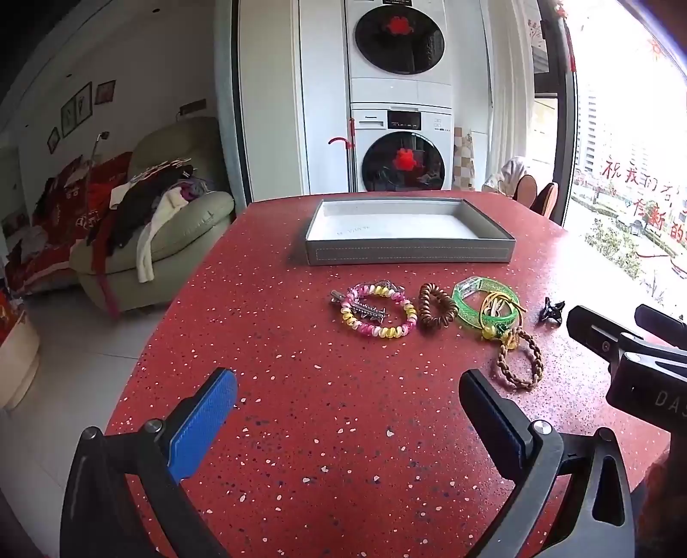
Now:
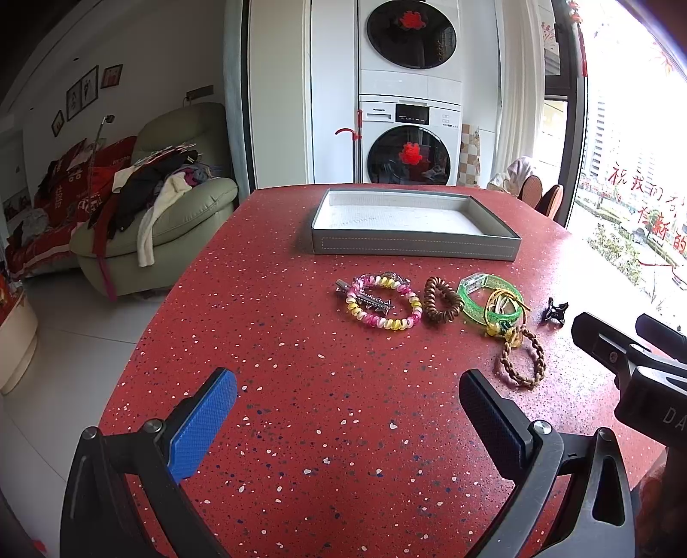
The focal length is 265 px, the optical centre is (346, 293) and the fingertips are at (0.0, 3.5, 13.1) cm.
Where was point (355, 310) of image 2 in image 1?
[350, 320]
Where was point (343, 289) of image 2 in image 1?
[337, 300]
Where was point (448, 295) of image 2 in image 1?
[442, 301]
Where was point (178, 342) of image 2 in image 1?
[178, 357]
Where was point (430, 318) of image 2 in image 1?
[425, 324]
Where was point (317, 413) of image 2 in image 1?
[314, 422]
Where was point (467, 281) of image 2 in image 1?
[461, 286]
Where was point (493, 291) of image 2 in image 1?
[488, 294]
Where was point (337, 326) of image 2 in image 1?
[333, 336]
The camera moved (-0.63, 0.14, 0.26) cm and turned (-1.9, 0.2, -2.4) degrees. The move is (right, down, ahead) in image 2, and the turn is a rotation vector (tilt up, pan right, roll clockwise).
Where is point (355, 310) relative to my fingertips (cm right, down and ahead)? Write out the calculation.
In image 1: (350, 320)
Lens distortion: small
Without the rotation = (350, 320) rotated by (1.9, -0.2, 2.4) degrees = (348, 311)
Disparity in x = 348 - 355 = -7 px, too small to triangulate
Depth by eye ≈ 23.6 cm
Right of the camera = (x - centre x) · depth / focal length = (355 - 346) · 23.6 / 265 = 0.8 cm
Down from the camera = (y - centre y) · depth / focal length = (310 - 293) · 23.6 / 265 = 1.5 cm
From the fingertips = (right, down, depth) - fingertips = (0.8, 1.5, 23.6) - (0.0, 3.5, 13.1) = (0.8, -2.0, 10.5) cm
Would the fingertips close on that exact spot? no
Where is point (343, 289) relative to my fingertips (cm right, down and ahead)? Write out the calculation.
In image 1: (337, 300)
Lens distortion: small
Without the rotation = (337, 300) rotated by (1.9, -0.2, 2.4) degrees = (336, 291)
Disparity in x = 336 - 343 = -7 px, too small to triangulate
Depth by eye ≈ 26.5 cm
Right of the camera = (x - centre x) · depth / focal length = (343 - 346) · 26.5 / 265 = -0.3 cm
Down from the camera = (y - centre y) · depth / focal length = (289 - 293) · 26.5 / 265 = -0.4 cm
From the fingertips = (right, down, depth) - fingertips = (-0.3, -0.4, 26.5) - (0.0, 3.5, 13.1) = (-0.3, -3.9, 13.4) cm
Would the fingertips close on that exact spot? no
